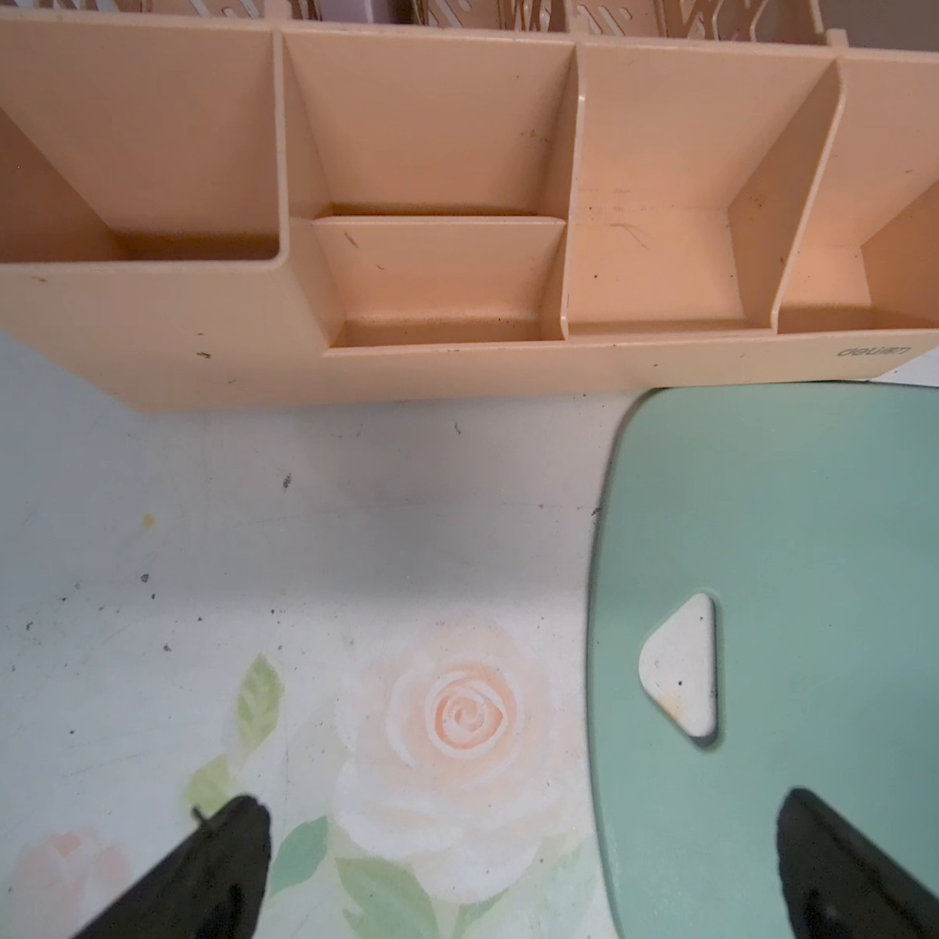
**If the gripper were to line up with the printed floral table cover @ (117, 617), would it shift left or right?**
left

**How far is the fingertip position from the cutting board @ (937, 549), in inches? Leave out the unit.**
9.5

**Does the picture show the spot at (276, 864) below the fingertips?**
yes

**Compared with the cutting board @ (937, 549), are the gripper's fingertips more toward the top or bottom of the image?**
bottom

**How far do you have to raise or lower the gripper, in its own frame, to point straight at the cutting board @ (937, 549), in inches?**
down: 1.8

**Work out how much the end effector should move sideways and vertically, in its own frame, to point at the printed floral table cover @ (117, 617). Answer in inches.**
left: 5.9, down: 1.6

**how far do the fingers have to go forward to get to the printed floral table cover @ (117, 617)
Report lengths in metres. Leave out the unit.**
0.090

